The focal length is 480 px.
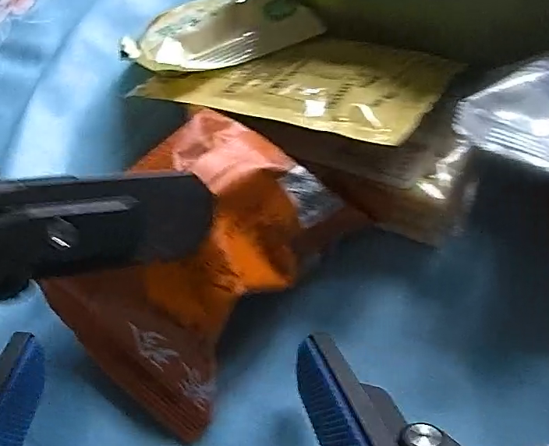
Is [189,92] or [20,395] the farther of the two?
[189,92]

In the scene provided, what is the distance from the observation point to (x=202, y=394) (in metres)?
0.12

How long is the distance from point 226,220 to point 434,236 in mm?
67

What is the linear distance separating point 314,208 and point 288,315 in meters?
0.04

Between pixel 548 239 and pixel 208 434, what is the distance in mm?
122

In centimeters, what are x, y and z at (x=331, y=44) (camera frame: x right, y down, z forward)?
(2.6, -7.4, 19.1)

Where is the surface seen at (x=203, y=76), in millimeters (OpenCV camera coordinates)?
(-26, -58, 182)

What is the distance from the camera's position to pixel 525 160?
11.2 cm

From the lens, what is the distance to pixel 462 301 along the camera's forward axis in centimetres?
13.7

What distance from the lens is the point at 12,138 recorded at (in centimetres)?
22.6

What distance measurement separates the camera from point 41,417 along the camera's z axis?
0.446ft

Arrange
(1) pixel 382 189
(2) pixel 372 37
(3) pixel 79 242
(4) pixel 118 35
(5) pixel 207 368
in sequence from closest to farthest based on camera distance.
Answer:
1. (3) pixel 79 242
2. (5) pixel 207 368
3. (1) pixel 382 189
4. (2) pixel 372 37
5. (4) pixel 118 35

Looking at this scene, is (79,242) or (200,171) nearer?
(79,242)

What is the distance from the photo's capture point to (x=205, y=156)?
0.422 feet

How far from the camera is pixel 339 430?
0.298 feet

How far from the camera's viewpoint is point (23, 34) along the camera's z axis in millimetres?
324

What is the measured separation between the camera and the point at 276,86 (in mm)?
164

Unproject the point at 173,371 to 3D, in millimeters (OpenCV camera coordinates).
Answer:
(-26, 40, 124)

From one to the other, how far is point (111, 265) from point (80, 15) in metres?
0.29

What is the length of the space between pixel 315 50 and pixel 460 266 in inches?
3.97

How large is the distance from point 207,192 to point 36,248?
0.04 metres

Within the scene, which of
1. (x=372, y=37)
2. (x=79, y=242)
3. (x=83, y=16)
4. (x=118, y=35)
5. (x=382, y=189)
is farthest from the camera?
(x=83, y=16)
